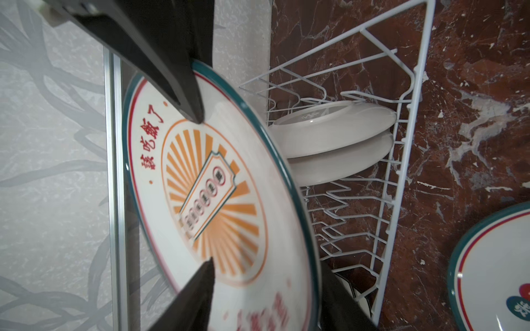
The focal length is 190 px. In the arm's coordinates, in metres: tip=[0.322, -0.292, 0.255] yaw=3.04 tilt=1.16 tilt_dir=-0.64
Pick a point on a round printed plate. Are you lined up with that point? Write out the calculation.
Round printed plate: pixel (219, 201)
Going straight down, the gripper lands at: (271, 269)
Offset right in the image ≈ -0.042 m
Offset up in the image ≈ 0.028 m
Image right, in the arm's axes = (cos(yaw), sin(yaw)) = (cos(3.04), sin(3.04)) = (-0.995, 0.101)
Image up, in the arm's axes = (-sin(yaw), cos(yaw)) = (-0.101, -0.995)
Move = offset right · image right + offset up · image up = -0.042 · (-0.995, 0.101) + 0.028 · (-0.101, -0.995) = (0.039, -0.032) m
Goal = tip + move = (0.322, -0.292) + (0.039, -0.032) = (0.361, -0.324) m
Length of the move = √(0.039² + (-0.032)²) = 0.050 m
Lined up (within 0.02 m)? 0.050 ≥ 0.02, so no
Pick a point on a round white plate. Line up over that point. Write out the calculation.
Round white plate: pixel (330, 166)
Going straight down, the gripper lands at: (271, 269)
Offset right in the image ≈ -0.045 m (as if seen from straight overhead; perspective puts the point's pixel right of the landing spot)
Offset up in the image ≈ 0.051 m
Image right, in the arm's axes = (cos(yaw), sin(yaw)) = (cos(3.04), sin(3.04)) = (-0.995, 0.101)
Image up, in the arm's axes = (-sin(yaw), cos(yaw)) = (-0.101, -0.995)
Move = offset right · image right + offset up · image up = -0.045 · (-0.995, 0.101) + 0.051 · (-0.101, -0.995) = (0.040, -0.055) m
Goal = tip + move = (0.322, -0.292) + (0.040, -0.055) = (0.362, -0.347) m
Length of the move = √(0.040² + (-0.055)²) = 0.068 m
Lined up before the move (within 0.02 m)? 0.068 ≥ 0.02, so no
